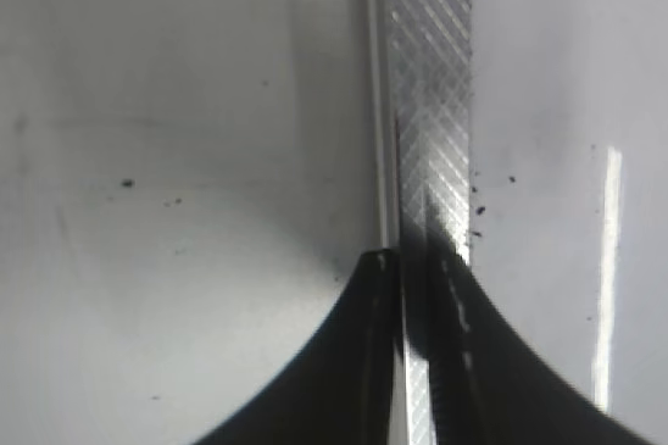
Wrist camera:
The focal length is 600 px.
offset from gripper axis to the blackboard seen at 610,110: 4.4 centimeters right / 3.5 centimeters up.
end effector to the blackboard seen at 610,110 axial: 2.4 centimeters.
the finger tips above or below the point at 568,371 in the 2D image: Above.
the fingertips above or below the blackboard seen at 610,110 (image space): Below.
